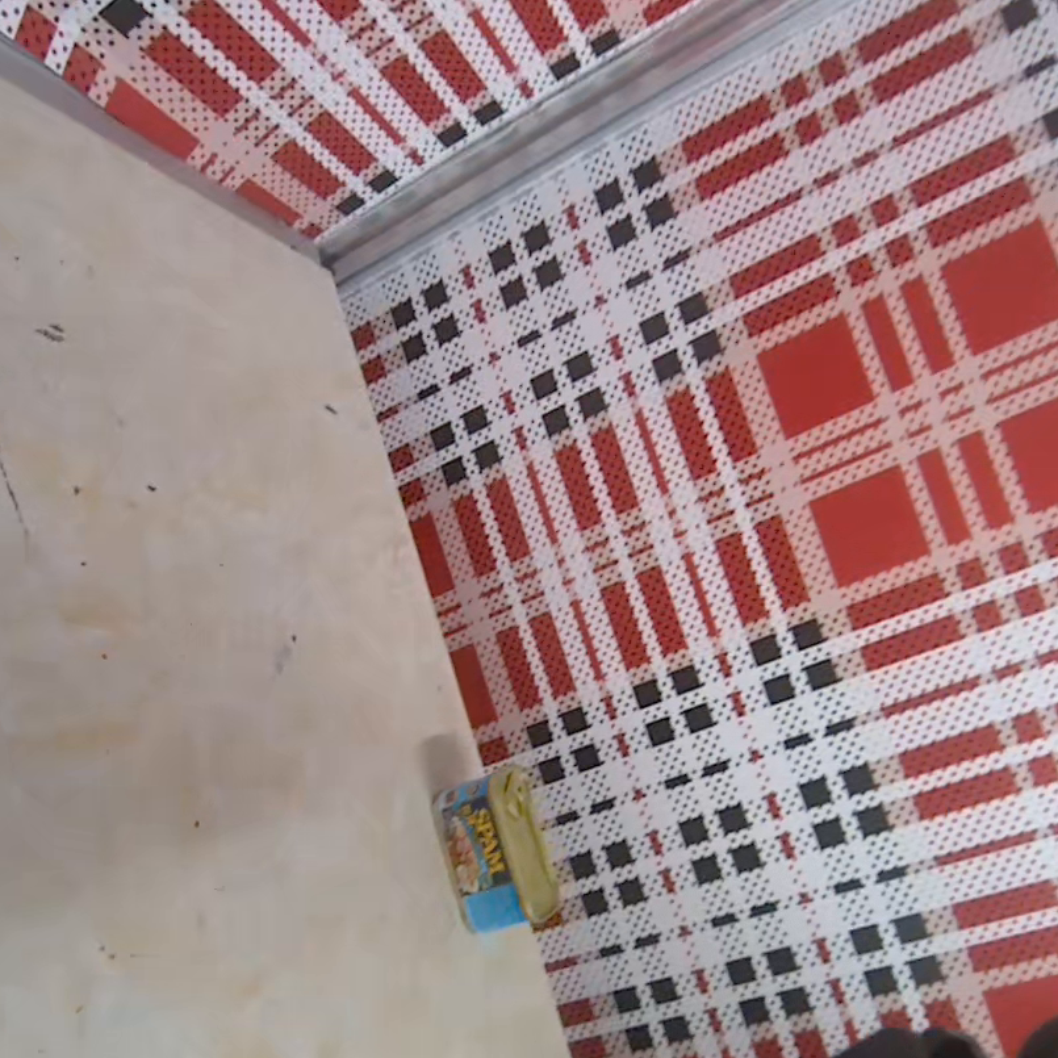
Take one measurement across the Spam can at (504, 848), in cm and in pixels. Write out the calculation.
True size ≈ 6.7 cm
Edges: (449, 863), (543, 839)
Size in pixels = √((543 - 449)² + (863 - 839)²) = 97 px
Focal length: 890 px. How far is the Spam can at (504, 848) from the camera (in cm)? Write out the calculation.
Distance = focal length × true size / size in pixels = 890 × 6.7 / 97 = 61.5 cm
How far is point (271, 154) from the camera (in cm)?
65.5
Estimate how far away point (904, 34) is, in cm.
64.6
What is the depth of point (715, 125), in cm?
69.0
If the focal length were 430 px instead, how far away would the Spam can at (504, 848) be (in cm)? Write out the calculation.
Distance = focal length × true size / size in pixels = 430 × 6.7 / 97 = 29.7 cm
